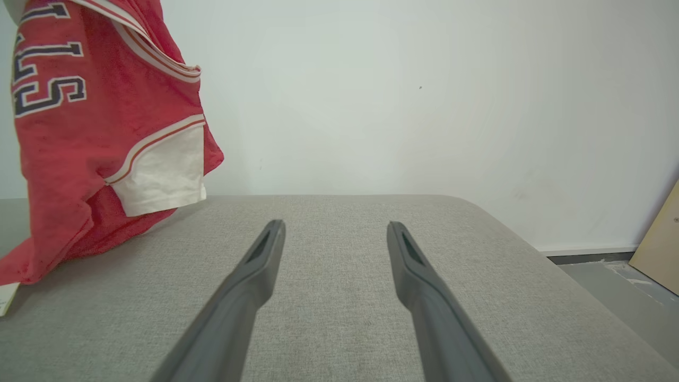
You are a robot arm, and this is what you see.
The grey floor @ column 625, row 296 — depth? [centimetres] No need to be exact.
about 75 centimeters
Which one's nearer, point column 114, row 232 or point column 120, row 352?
point column 120, row 352
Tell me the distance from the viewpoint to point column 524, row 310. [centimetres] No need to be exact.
about 26 centimeters
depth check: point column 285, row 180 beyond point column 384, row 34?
yep
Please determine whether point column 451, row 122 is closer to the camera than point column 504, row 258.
nope
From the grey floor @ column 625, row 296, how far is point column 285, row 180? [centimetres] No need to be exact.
about 108 centimeters
